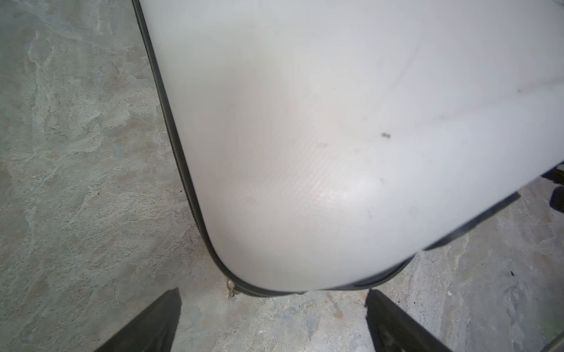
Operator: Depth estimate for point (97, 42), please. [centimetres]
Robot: approx. 31.0 cm
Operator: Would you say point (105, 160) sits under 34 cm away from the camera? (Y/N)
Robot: Y
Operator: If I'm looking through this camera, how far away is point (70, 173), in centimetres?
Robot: approx. 23.4 cm
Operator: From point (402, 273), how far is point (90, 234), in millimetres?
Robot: approx. 389 mm
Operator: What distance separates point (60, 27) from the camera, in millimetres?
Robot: approx. 308 mm
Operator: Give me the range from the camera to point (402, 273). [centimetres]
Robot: approx. 27.3 cm
